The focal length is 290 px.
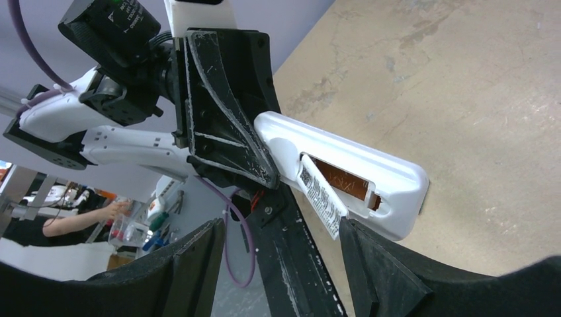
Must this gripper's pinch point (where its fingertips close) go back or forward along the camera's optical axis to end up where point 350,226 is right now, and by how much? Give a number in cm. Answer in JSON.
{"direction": "back", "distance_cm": 3.5}

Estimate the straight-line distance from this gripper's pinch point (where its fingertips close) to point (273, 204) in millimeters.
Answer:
361

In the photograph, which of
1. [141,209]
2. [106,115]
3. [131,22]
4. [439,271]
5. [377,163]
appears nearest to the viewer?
[439,271]

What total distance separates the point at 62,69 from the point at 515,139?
796 millimetres

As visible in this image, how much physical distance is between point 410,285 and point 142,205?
1102 mm

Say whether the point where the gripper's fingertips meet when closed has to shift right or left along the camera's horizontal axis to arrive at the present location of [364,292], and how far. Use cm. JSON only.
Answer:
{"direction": "right", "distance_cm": 2.7}

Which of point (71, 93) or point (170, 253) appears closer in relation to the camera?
point (170, 253)

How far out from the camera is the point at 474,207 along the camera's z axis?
0.293 meters

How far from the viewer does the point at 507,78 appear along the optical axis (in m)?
0.318

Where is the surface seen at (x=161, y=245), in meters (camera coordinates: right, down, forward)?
(-0.324, 0.216, 0.745)

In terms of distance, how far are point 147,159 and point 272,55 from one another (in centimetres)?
40.1

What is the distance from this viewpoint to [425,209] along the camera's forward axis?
0.327m

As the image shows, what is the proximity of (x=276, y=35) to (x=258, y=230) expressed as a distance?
459 millimetres

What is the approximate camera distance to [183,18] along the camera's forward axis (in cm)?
21.0

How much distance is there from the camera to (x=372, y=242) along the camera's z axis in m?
0.094

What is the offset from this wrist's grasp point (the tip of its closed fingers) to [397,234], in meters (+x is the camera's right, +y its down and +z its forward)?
(0.065, 0.015, 0.014)

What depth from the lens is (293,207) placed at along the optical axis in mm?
479

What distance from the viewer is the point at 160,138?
0.472 meters

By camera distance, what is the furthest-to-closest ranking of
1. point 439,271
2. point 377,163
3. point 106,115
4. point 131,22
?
1. point 106,115
2. point 131,22
3. point 377,163
4. point 439,271

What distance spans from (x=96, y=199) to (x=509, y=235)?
1642mm

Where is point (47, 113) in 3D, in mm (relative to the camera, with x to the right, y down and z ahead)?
(-319, -65, 379)

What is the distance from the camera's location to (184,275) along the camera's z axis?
0.077 meters

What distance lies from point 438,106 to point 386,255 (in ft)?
1.121

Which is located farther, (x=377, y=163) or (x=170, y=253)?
(x=377, y=163)

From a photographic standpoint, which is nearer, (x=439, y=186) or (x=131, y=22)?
(x=131, y=22)

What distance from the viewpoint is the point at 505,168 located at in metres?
0.287

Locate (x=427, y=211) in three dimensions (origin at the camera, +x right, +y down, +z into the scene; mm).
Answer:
(161, 56, 326)
